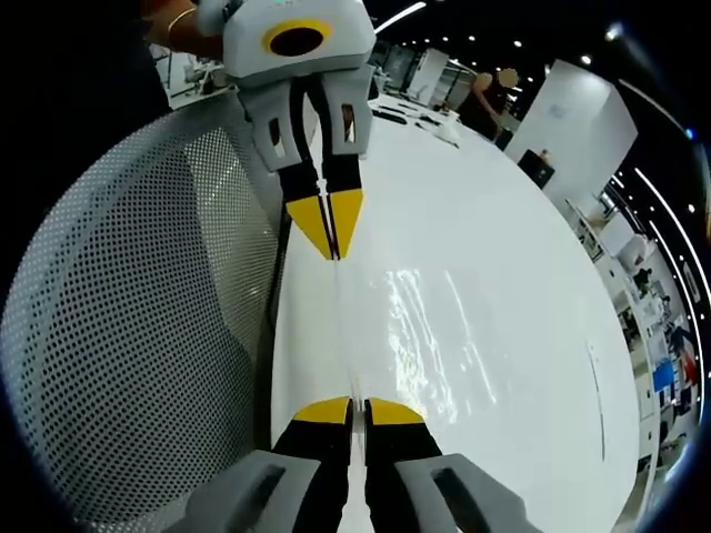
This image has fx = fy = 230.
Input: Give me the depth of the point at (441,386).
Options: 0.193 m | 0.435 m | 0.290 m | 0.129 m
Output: 0.193 m
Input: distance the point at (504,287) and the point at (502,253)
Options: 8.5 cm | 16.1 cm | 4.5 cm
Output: 8.5 cm
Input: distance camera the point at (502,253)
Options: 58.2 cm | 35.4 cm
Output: 35.4 cm
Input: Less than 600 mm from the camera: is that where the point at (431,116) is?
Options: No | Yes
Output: No
